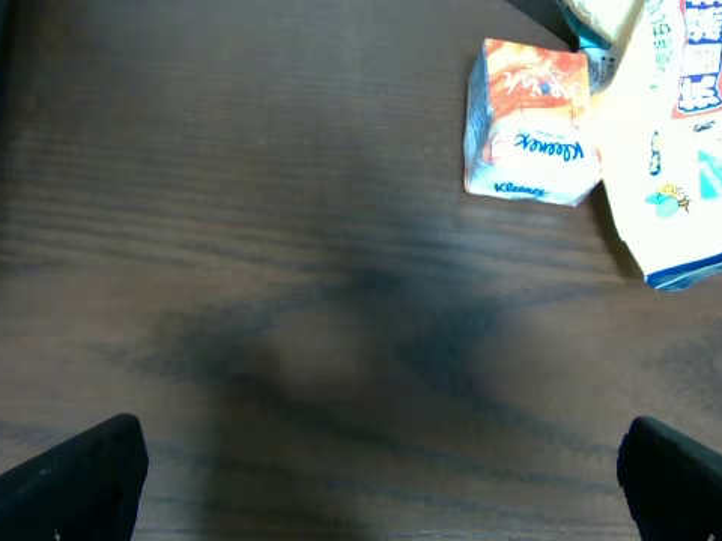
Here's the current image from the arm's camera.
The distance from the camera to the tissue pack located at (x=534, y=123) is 20.1 cm.
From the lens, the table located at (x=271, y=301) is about 20.0 cm away.
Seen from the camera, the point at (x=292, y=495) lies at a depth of 17.2 cm.
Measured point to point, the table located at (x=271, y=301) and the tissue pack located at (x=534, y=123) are 13.2 cm apart.
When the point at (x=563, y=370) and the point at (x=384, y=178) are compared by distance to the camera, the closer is the point at (x=563, y=370).
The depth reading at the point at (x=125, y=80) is 24.1 cm.
